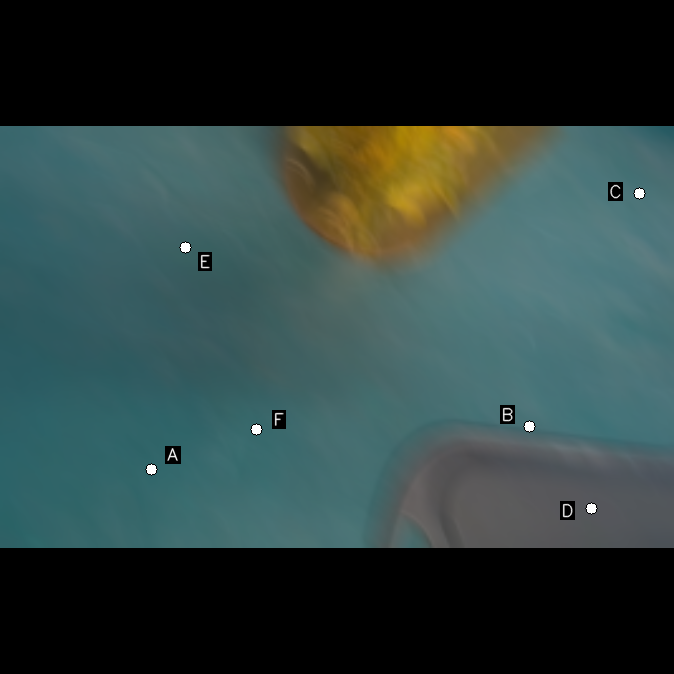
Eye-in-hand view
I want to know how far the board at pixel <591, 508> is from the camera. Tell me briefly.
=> 30.6 centimetres from the camera.
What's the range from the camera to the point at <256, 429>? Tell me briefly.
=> Around 25.6 centimetres.
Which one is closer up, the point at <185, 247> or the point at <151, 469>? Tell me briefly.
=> The point at <151, 469>, by the look of it.
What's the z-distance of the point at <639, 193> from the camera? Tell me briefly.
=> 40.7 centimetres.
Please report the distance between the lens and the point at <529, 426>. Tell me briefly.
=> 30.9 centimetres or so.
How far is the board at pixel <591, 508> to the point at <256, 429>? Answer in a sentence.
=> They're about 22.7 centimetres apart.
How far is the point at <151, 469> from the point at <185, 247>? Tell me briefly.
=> Somewhere around 12.2 centimetres.
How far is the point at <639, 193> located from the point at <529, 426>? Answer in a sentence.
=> I get 25.0 centimetres.
